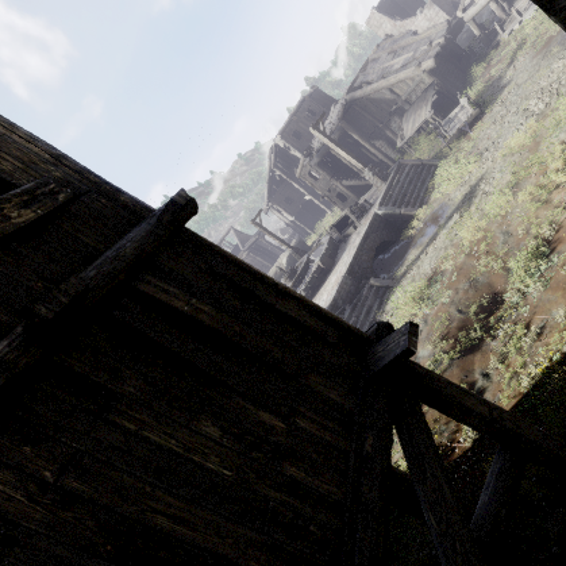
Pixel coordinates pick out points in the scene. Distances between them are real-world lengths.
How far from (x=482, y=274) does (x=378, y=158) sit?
2216cm

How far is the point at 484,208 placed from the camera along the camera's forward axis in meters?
14.1

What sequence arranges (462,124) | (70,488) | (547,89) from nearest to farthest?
(70,488), (547,89), (462,124)

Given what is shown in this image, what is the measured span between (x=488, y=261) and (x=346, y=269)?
6993 mm

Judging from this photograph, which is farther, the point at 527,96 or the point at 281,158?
the point at 281,158

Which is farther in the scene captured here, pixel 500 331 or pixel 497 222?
pixel 497 222

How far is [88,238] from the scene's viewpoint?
13.2ft

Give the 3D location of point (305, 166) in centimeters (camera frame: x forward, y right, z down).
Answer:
(3349, 183, -885)

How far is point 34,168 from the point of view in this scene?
424 cm

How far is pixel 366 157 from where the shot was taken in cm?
3309

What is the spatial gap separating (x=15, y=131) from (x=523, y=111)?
56.3 feet

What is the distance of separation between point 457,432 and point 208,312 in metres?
7.62

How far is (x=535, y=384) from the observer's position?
8.13 metres

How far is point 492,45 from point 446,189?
13.3 metres

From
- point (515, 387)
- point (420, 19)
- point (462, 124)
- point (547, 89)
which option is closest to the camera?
point (515, 387)

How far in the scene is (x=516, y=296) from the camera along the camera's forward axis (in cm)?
1073

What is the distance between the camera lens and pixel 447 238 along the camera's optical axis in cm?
1487

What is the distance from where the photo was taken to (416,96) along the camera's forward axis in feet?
90.8

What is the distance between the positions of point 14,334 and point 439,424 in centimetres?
917

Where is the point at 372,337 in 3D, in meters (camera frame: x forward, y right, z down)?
(5.22, 1.10, 0.67)

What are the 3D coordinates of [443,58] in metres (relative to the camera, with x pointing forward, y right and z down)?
(27.44, 10.22, -14.14)

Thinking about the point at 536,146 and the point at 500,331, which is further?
the point at 536,146

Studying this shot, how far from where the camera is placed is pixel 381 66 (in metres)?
29.9
